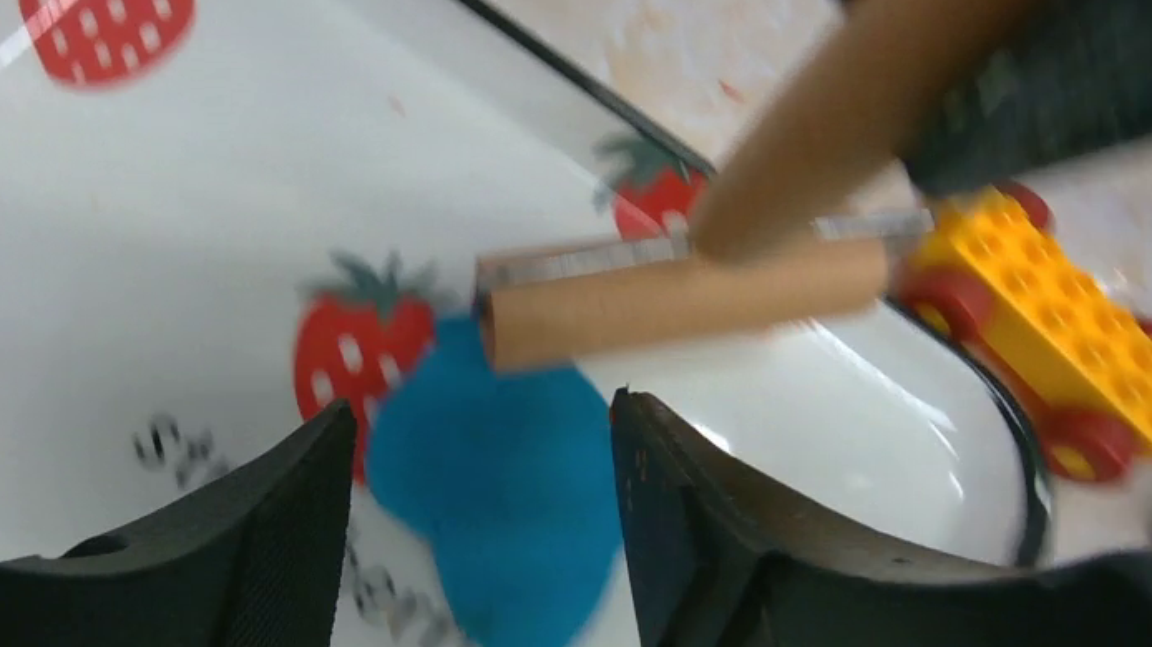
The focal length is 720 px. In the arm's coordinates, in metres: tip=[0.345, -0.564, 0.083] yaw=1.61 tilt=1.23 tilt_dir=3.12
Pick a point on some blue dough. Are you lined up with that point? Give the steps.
Blue dough: at (490, 468)
Where the gripper would land if lowered vertically: (460, 453)
Offset right in the image: about 0.009 m
Offset up in the image: about -0.004 m
Image right, in the arm's axes = (cos(yaw), sin(yaw)) = (cos(1.61), sin(1.61)) = (-0.039, 0.999)
Image up, in the arm's axes = (-sin(yaw), cos(yaw)) = (-0.999, -0.039)
Move = offset right * image right + offset up * image up = 0.009 * (-0.039, 0.999) + (-0.004) * (-0.999, -0.039) = (0.004, 0.009) m
New position = tip + move = (0.345, -0.564) + (0.004, 0.009) = (0.349, -0.555) m
Length of the move = sqrt(0.004^2 + 0.009^2) = 0.010 m
Lined up (within 0.02 m)? 0.010 < 0.02, so yes
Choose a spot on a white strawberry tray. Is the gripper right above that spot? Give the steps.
White strawberry tray: at (75, 194)
Where the gripper would land if lowered vertically: (460, 453)
Offset right in the image: about -0.109 m
Offset up in the image: about 0.064 m
Image right, in the arm's axes = (cos(yaw), sin(yaw)) = (cos(1.61), sin(1.61)) = (-0.039, 0.999)
Image up, in the arm's axes = (-sin(yaw), cos(yaw)) = (-0.999, -0.039)
Move = offset right * image right + offset up * image up = -0.109 * (-0.039, 0.999) + 0.064 * (-0.999, -0.039) = (-0.060, -0.111) m
New position = tip + move = (0.345, -0.564) + (-0.060, -0.111) = (0.285, -0.675) m
Length of the move = sqrt((-0.060)^2 + (-0.111)^2) = 0.126 m
Lined up (within 0.02 m)? 0.126 >= 0.02, so no
